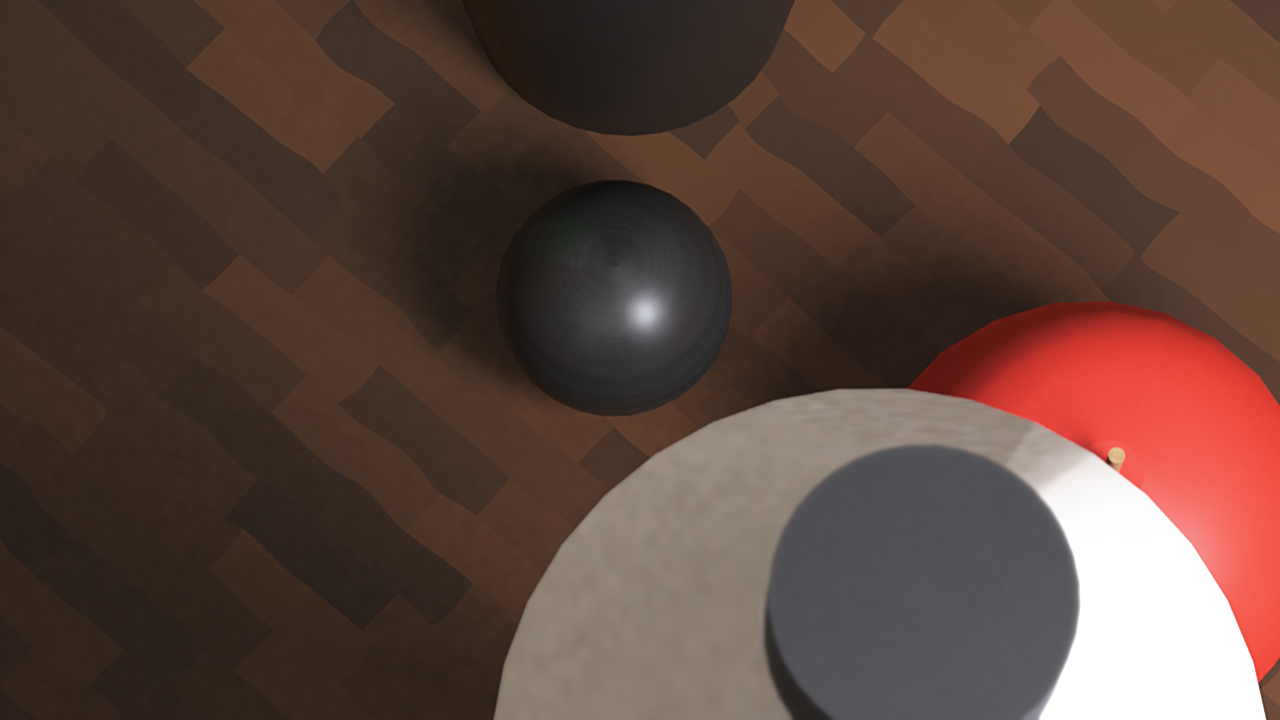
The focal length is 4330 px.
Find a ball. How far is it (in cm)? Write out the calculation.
Pixel: (614, 298)
Endpoints: (496, 298), (731, 298)
Size in the image = 731 − 496 = 235 px
Real size ≈ 3.9 cm
Distance = focal length × real size ÷ size in the image = 4330 × 3.9 ÷ 235 = 71.9 cm
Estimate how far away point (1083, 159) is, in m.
0.756
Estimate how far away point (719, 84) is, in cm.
73.8
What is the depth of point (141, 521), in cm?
73.7
